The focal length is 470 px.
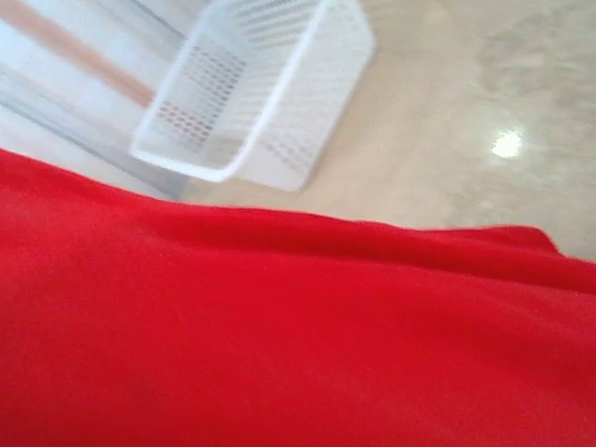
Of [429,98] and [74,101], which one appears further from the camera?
[74,101]

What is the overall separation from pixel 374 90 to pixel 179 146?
1.135ft

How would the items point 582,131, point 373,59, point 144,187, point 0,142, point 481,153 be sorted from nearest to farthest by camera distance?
point 582,131 < point 481,153 < point 373,59 < point 0,142 < point 144,187

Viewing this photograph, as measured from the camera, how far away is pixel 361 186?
456 mm

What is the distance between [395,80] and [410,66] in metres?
0.020

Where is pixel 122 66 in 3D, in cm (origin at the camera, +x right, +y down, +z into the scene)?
(-27.4, -24.5, 73.3)

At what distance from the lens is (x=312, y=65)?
45.9cm

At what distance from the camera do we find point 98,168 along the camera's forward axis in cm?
73.7

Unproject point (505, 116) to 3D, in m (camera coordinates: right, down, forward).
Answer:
(0.160, -0.082, 0.373)

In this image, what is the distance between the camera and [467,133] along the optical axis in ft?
1.290

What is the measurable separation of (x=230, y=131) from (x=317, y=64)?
0.858 ft

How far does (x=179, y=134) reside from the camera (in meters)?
0.727

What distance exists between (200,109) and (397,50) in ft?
1.124

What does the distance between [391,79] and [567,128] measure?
0.663 ft

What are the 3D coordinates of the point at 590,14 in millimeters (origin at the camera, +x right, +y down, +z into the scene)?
(215, -153, 359)

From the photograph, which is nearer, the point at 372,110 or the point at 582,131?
the point at 582,131

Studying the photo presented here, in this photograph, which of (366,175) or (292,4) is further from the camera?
(292,4)

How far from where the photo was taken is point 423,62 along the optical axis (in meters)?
0.470

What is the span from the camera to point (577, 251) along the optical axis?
0.291 meters

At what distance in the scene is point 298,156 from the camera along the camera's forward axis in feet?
1.615

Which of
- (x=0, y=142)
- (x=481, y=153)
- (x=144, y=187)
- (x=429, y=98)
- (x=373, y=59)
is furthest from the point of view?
(x=144, y=187)

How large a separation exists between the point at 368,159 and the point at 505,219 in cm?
16.2

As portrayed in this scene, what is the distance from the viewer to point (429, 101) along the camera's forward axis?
0.441 metres
